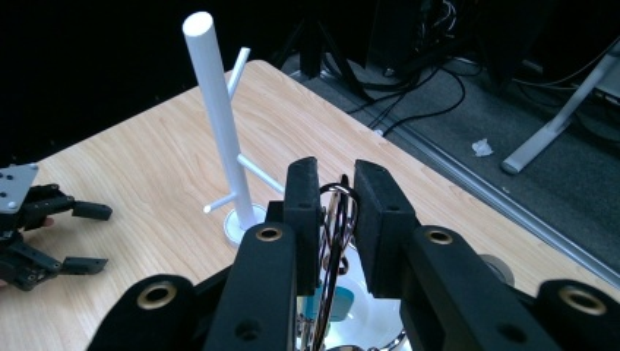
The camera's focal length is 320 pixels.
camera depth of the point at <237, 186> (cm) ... 32
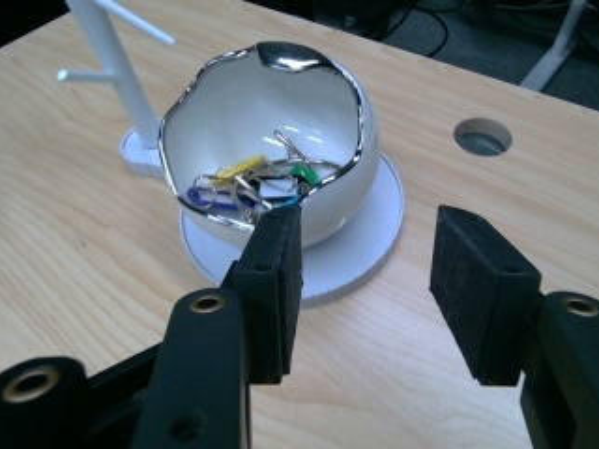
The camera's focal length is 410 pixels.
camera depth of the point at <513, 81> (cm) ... 136
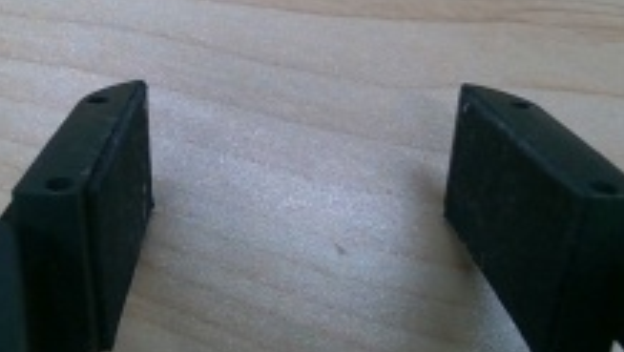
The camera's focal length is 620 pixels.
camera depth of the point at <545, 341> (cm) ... 8
